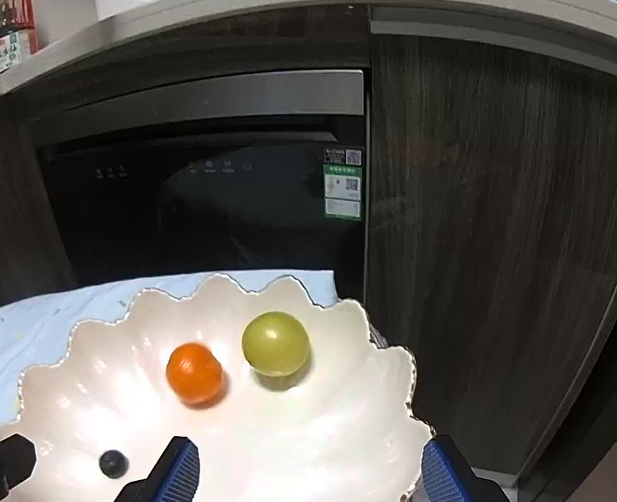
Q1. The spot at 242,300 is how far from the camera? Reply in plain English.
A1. Roughly 31.8 centimeters from the viewpoint.

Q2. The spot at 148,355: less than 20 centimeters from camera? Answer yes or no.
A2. No

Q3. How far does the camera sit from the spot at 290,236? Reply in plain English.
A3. It's roughly 50.9 centimeters from the lens.

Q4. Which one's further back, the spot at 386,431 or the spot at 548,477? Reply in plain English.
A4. I think the spot at 548,477.

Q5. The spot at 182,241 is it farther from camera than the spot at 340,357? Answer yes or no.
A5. Yes

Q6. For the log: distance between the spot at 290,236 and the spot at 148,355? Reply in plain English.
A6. Roughly 25.7 centimeters.

